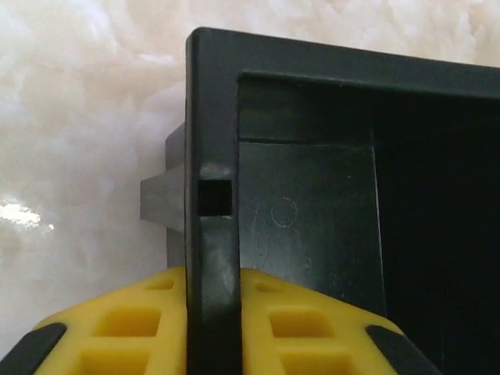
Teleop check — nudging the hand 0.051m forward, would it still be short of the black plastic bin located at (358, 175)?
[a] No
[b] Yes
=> [b]
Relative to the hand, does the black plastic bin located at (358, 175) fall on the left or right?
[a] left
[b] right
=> [b]
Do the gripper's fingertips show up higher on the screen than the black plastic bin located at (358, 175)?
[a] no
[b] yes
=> [a]
